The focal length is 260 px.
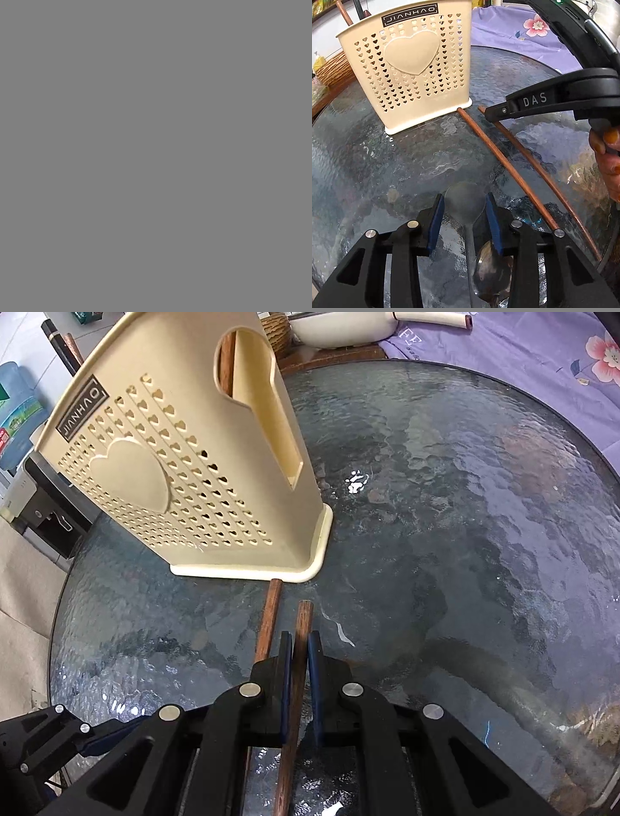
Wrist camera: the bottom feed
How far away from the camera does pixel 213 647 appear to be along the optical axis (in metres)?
0.153

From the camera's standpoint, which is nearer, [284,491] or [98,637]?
[284,491]

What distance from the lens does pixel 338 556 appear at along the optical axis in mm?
163

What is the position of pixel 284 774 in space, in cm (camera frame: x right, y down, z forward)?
(-1.1, 10.3, 9.8)

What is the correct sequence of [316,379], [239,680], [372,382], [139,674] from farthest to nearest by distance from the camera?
[316,379] → [372,382] → [139,674] → [239,680]

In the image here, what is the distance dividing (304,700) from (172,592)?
13.8cm

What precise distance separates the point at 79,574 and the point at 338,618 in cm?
40.0

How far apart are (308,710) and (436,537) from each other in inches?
4.85

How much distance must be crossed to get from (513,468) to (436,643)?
164mm

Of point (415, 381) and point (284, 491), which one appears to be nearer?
point (284, 491)

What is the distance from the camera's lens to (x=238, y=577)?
0.171 m

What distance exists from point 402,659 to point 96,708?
0.255 m

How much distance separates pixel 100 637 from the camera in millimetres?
196

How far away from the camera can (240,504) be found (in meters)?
0.109

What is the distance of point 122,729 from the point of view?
0.313 feet

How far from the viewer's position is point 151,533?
0.151 metres

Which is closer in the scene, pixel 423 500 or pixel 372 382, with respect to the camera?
pixel 423 500

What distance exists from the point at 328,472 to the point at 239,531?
117mm

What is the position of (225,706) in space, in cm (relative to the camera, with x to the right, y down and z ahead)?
(-2.5, 4.3, 6.8)

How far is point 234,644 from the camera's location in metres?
0.150

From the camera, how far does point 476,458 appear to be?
0.573ft

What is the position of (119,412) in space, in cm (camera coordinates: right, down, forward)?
(-6.9, -5.6, 6.5)

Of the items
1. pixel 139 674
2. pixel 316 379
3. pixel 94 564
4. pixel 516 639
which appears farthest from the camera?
pixel 316 379
